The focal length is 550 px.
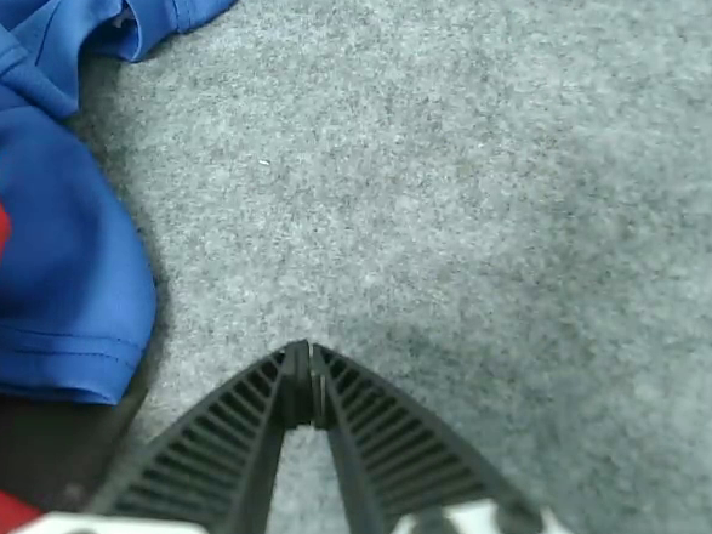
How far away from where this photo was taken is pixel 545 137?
183 mm

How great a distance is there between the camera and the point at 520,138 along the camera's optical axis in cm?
18.4

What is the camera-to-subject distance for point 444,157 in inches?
7.23

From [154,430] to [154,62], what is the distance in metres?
0.137

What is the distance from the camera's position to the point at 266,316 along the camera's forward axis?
0.170 m

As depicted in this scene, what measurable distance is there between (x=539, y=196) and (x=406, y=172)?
43 mm

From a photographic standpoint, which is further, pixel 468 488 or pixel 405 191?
pixel 405 191

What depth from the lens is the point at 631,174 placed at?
0.176 meters

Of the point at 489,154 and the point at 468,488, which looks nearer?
the point at 468,488

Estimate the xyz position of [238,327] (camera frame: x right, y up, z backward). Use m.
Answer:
(-0.037, -0.019, -0.169)

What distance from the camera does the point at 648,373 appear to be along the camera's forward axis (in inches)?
6.07

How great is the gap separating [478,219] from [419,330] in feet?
0.135

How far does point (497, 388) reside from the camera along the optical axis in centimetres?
15.6

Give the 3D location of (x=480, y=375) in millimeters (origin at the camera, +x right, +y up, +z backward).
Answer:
(36, -31, -158)

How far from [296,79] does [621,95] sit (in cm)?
11.2

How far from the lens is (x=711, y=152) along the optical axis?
176 mm

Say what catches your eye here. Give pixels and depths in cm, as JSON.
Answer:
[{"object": "blue shirt", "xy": [47, 279], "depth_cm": 16.1}]

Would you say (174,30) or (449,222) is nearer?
(449,222)
